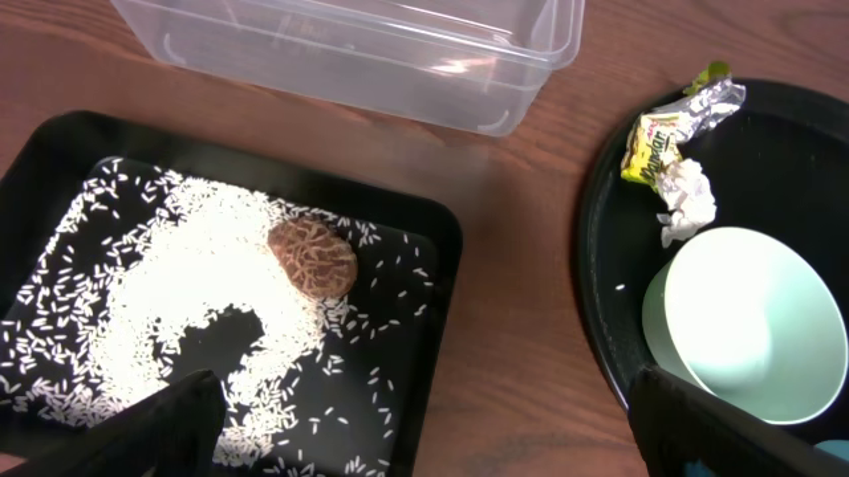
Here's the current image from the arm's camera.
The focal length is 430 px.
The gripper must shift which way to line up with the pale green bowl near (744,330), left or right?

Right

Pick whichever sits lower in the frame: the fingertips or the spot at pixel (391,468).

The spot at pixel (391,468)

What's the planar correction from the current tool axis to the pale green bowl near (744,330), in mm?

Right 224 mm and down 117 mm

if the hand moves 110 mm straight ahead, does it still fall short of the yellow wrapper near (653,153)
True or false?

True

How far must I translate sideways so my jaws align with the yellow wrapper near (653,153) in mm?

Right 171 mm

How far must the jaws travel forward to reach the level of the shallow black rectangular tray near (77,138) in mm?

Roughly 209 mm

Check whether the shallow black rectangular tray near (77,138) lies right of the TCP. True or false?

False

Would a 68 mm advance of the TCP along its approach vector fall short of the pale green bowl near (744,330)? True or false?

True

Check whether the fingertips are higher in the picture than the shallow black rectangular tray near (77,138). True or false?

False

